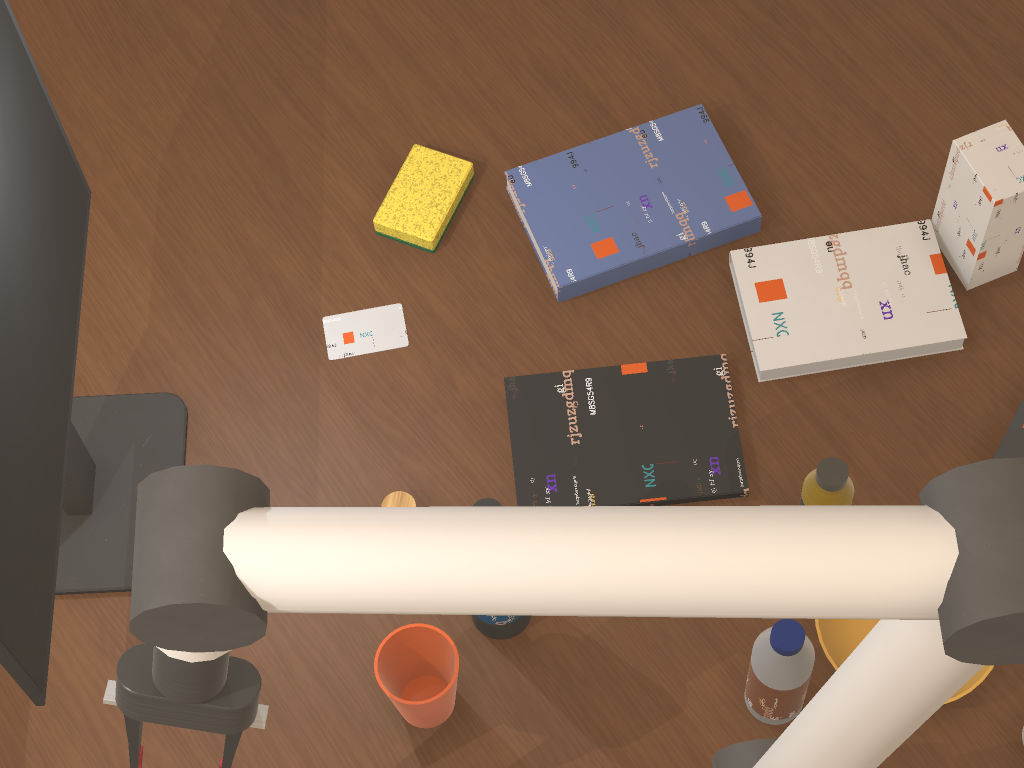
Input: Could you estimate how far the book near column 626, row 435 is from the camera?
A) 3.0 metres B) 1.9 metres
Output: B) 1.9 metres
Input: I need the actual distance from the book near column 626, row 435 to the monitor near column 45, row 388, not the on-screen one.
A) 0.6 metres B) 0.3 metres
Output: A) 0.6 metres
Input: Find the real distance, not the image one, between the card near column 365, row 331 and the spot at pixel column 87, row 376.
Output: 0.3 metres
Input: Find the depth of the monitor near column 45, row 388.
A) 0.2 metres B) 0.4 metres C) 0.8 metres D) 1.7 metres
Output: D) 1.7 metres
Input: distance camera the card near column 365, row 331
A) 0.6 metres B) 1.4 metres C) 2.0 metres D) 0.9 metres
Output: C) 2.0 metres
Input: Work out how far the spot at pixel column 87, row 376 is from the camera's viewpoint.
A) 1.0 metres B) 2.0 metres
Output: B) 2.0 metres
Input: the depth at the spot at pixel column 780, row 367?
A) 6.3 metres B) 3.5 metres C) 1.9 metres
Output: C) 1.9 metres
